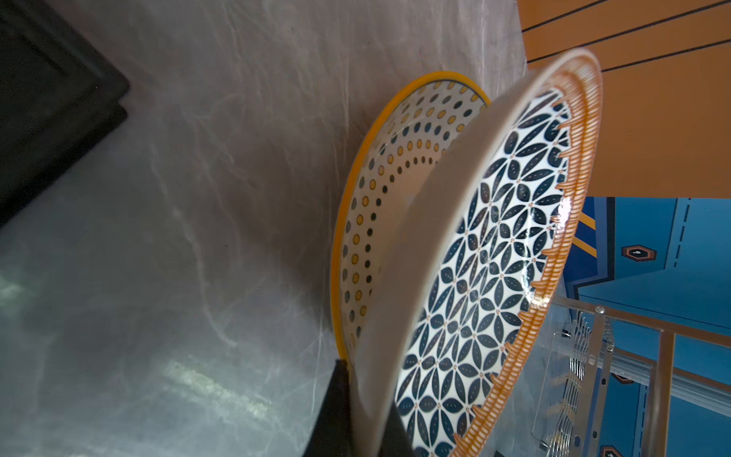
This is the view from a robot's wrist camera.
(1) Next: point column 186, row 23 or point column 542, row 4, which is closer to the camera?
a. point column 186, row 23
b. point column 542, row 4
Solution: a
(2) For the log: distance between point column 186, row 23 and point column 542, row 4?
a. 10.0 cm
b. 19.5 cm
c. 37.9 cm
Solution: c
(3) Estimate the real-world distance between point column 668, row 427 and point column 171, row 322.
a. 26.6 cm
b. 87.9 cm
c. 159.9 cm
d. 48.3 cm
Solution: d
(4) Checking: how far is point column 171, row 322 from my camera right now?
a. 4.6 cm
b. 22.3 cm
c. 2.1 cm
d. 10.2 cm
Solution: d
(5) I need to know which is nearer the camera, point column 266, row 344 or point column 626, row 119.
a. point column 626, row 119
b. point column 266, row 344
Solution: b
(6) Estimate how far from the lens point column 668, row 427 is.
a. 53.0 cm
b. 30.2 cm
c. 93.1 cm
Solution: b
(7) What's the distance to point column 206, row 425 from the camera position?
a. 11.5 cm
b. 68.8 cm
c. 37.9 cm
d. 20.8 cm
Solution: a
